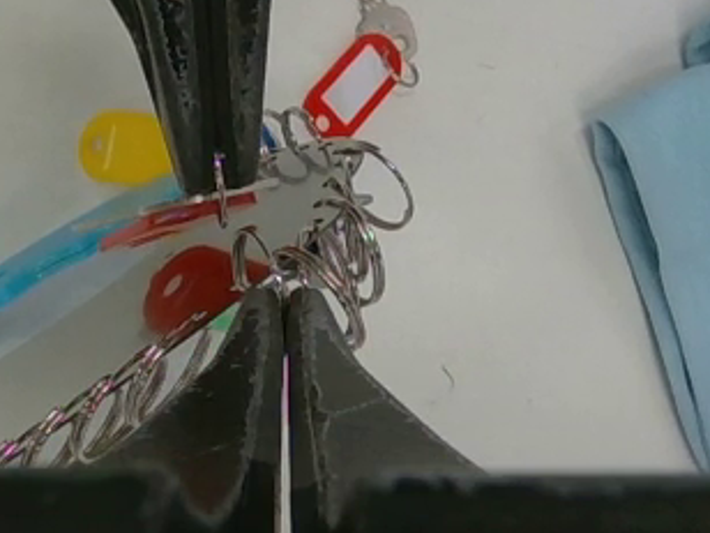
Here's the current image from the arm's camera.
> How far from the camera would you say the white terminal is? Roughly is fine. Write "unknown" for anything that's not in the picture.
unknown
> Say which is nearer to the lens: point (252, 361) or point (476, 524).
Point (476, 524)
